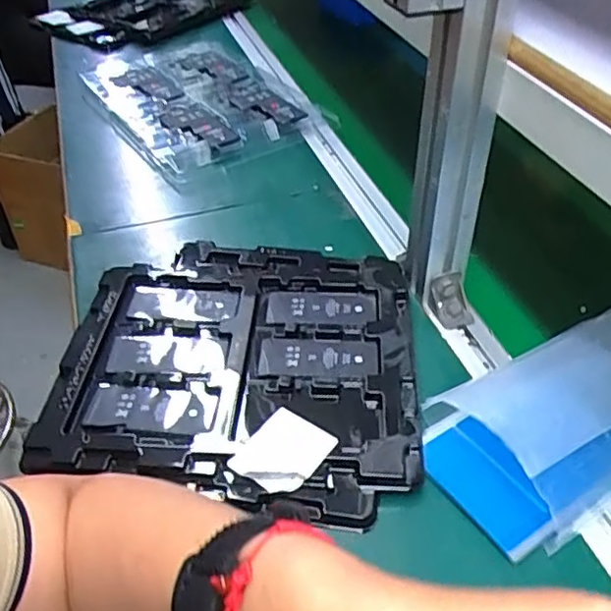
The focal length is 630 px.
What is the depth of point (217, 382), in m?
0.498
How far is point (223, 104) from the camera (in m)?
0.858
